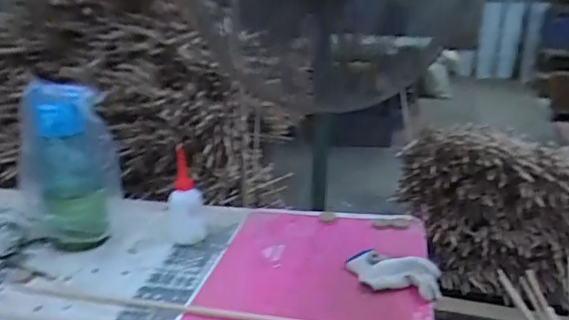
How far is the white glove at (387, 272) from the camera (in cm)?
79.5
